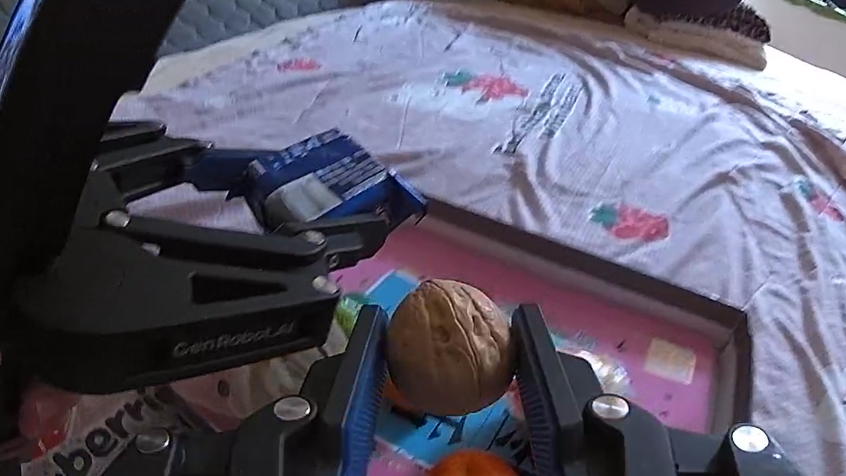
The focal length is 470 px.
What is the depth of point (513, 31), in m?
0.836
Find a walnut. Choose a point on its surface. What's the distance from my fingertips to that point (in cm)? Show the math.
Where the fingertips would meet: pixel (456, 327), depth ≈ 12.9 cm
Walnut: pixel (450, 348), depth ≈ 10.2 cm
Forward = object depth - fingertip depth = 10.2 - 12.9 = -2.7 cm
Right of the fingertips ≈ -0.2 cm
Down from the fingertips ≈ -0.3 cm
Distance = √(forward² + right² + down²) = √((-2.7)² + (-0.2)² + (-0.3)²) = 2.7 cm
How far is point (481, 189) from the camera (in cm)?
42.1
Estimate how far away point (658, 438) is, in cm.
6.5
